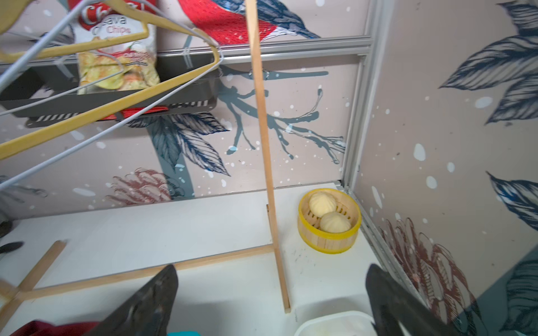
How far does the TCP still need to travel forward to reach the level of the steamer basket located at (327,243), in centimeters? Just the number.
27.0

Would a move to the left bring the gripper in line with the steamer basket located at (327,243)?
No.

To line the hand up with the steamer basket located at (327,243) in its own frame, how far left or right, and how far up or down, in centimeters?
13.8 right; 27.3 down

